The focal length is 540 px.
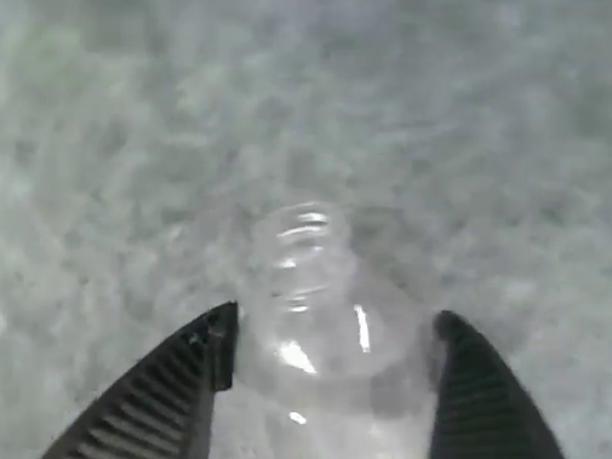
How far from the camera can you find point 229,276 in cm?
13.6

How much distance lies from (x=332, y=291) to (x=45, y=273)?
7.1 centimetres

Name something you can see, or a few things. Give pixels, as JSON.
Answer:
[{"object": "clear open-necked bottle", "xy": [307, 297]}]

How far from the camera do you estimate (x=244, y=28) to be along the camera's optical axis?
0.11m

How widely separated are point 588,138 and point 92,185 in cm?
11.2

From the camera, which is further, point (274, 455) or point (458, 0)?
point (274, 455)

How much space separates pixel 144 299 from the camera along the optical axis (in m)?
0.14

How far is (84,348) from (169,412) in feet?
0.19

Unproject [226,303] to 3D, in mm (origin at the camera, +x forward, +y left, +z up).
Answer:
(136, 20, -18)

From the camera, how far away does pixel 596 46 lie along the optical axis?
0.11 metres

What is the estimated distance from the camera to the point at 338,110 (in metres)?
0.12

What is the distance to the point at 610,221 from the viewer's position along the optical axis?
12.9 cm

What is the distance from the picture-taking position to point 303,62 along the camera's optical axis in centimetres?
11.5

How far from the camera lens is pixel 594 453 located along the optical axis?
0.16 metres

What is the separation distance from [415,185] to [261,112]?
39 millimetres

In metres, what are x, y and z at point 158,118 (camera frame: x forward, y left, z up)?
(0.120, 0.032, 0.024)

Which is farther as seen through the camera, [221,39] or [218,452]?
[218,452]
